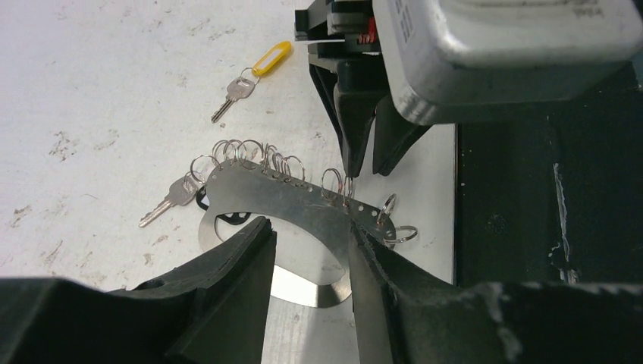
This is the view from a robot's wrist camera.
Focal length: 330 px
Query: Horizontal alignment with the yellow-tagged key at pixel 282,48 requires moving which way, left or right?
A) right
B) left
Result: B)
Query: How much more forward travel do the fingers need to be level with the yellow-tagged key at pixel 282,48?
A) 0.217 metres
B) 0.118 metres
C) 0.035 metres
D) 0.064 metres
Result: A)
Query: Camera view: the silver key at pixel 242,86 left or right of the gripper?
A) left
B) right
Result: A)
